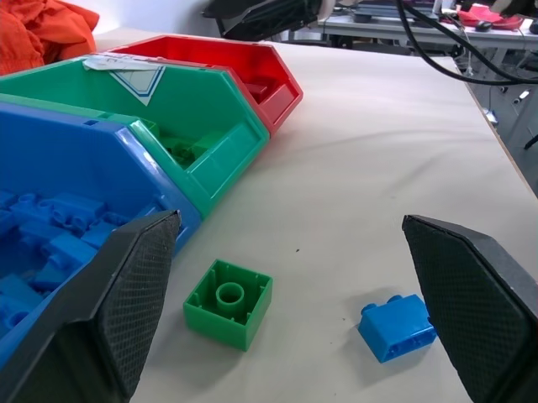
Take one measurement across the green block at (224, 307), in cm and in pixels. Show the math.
True size: about 3.6 cm
Opposite edges: (211, 338), (242, 268)
Apparent size = sqrt((242 - 211)^2 + (338 - 268)^2) = 77 px
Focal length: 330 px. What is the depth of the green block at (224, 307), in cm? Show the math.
Depth = focal length * true size / apparent size = 330 * 3.6 / 77 = 15.4 cm
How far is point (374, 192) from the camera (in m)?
0.266
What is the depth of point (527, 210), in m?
0.254
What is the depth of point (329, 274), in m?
0.196
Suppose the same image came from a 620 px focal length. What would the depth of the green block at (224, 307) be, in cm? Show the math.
Depth = focal length * true size / apparent size = 620 * 3.6 / 77 = 29.0 cm
